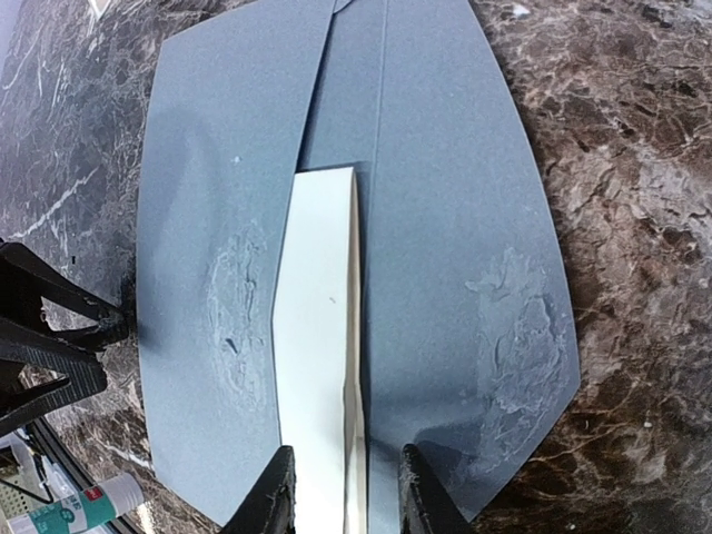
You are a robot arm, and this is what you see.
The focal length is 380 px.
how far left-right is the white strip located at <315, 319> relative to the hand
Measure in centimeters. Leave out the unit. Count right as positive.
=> -0.9
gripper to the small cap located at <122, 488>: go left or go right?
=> left
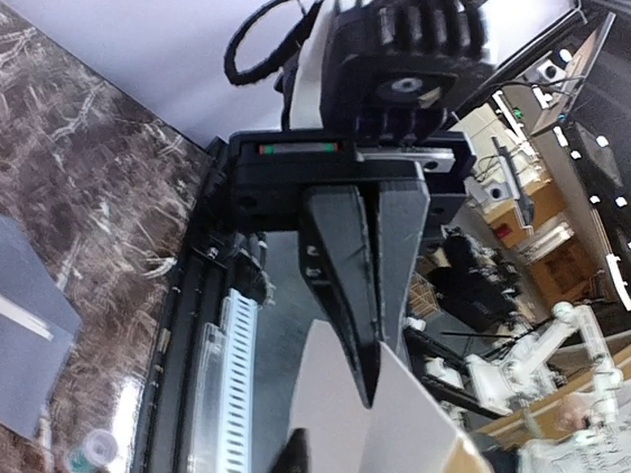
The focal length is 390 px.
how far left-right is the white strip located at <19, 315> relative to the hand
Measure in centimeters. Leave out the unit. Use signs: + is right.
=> -28.4
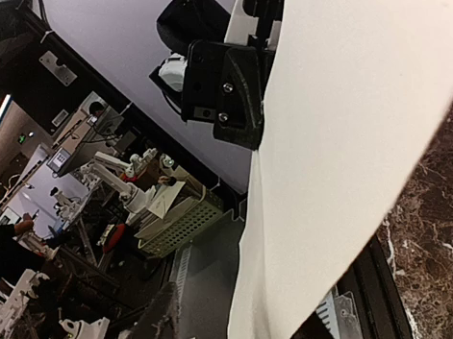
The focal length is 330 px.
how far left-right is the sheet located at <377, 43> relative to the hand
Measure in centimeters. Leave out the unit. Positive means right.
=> 2.8
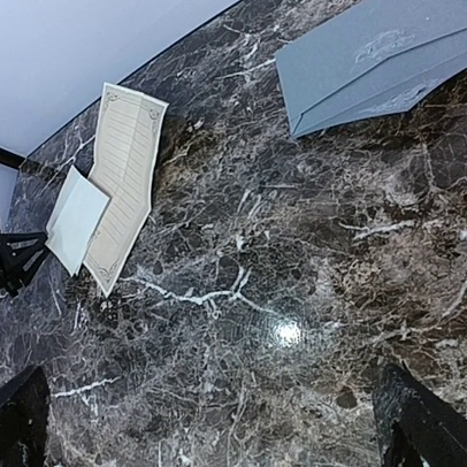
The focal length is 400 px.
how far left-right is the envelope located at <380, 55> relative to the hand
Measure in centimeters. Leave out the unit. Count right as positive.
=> 14.7
